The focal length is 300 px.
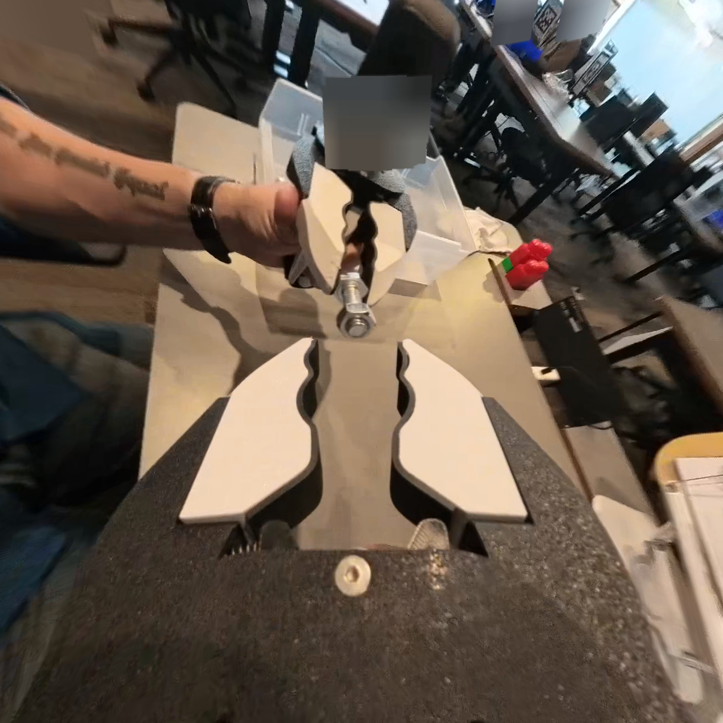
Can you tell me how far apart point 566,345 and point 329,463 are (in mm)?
553

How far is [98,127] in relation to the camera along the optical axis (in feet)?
4.357

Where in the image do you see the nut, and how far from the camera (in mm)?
(355, 320), 139 mm

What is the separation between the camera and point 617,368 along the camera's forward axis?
2.582 m

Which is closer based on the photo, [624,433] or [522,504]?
[522,504]

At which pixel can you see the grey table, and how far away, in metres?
[203,363], 0.299 metres

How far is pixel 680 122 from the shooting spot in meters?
4.145

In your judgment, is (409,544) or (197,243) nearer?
(197,243)

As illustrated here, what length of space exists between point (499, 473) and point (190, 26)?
7.783 feet

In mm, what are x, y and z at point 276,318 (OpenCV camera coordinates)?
(-101, -52, 359)

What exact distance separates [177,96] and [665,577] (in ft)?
8.318

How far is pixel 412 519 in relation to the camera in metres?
0.076

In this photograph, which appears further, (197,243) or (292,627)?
(197,243)

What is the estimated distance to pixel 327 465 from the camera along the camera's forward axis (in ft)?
1.023

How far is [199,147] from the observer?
1.371ft

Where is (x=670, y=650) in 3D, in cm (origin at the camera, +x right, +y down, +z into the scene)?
(41.3, 38.7, 40.6)

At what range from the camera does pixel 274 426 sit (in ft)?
0.272

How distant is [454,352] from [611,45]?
458.2cm

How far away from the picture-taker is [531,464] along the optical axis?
0.239 ft

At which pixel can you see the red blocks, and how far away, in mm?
(528, 262), 615 mm
